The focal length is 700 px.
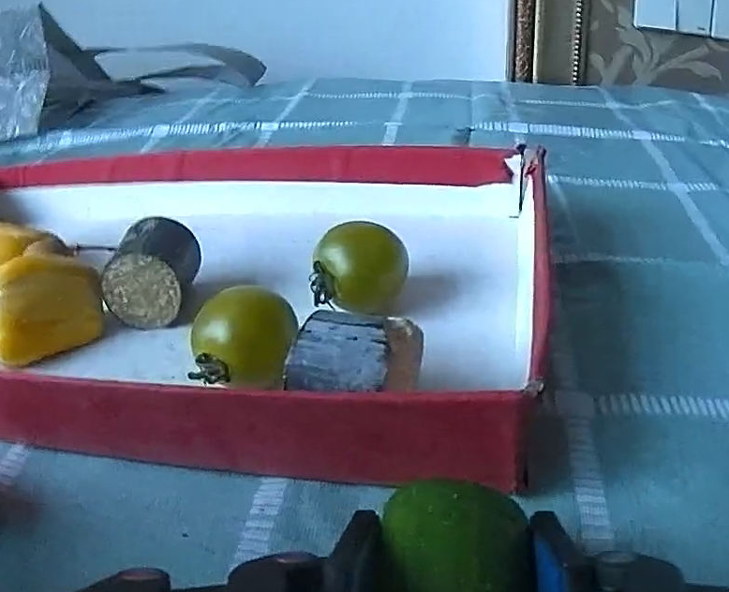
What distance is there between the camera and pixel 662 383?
0.219 m

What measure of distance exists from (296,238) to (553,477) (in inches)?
7.00

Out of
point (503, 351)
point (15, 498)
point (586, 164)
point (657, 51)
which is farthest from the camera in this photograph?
point (657, 51)

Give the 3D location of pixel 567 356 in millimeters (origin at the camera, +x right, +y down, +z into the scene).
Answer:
(71, 21, 237)

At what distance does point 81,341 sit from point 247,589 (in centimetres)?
19.7

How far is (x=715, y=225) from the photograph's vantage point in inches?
13.23

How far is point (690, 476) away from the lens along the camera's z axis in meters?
0.180

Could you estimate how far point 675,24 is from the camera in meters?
0.647

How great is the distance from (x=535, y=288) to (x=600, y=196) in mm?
183

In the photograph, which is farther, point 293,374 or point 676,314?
point 676,314

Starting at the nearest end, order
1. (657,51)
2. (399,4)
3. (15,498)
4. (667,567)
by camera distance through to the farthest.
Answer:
(667,567) → (15,498) → (657,51) → (399,4)

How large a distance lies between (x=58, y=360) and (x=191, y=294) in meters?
0.063

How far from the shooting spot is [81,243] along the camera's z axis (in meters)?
0.340

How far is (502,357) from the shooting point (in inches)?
9.16

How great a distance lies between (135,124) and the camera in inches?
21.99

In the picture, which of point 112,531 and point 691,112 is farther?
point 691,112

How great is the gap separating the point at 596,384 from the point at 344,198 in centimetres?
16.7

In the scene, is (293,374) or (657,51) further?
(657,51)

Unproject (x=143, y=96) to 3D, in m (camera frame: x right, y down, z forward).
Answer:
(-0.221, -0.199, 0.651)

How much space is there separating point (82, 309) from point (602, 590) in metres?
0.221

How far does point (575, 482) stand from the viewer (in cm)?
18.2

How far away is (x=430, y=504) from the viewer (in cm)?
12.3

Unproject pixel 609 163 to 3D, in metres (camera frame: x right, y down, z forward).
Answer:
(0.153, -0.087, 0.420)
